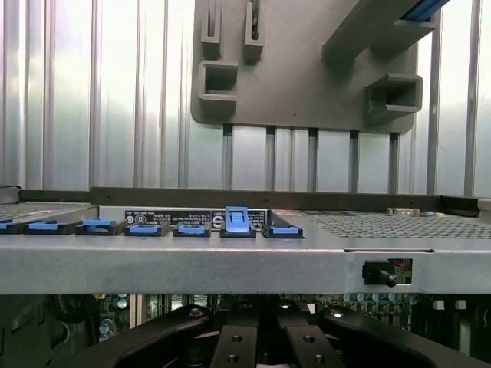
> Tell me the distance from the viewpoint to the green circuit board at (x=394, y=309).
0.270m
